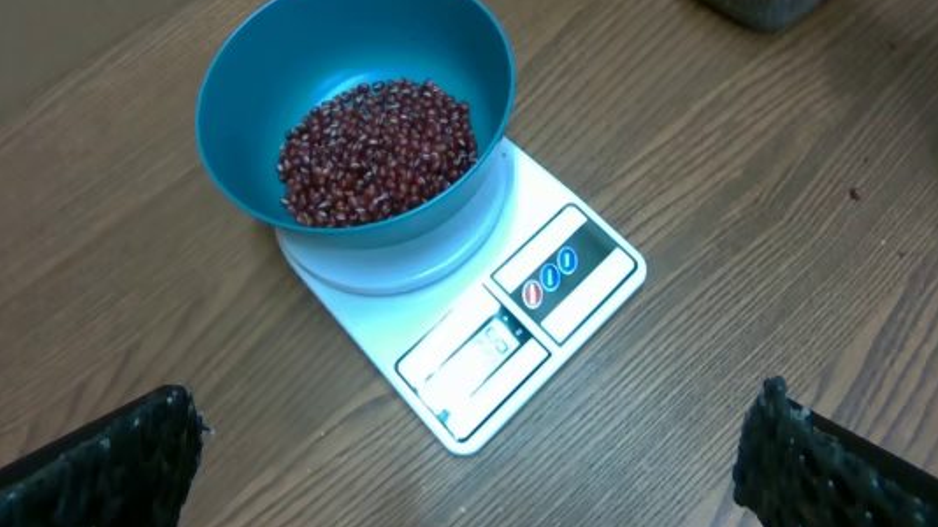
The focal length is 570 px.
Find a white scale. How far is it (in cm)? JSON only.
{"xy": [469, 306], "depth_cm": 32.1}
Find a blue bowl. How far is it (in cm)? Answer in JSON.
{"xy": [376, 23], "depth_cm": 35.4}
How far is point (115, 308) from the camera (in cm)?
36.4
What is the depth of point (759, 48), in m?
0.408
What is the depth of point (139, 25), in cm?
48.0
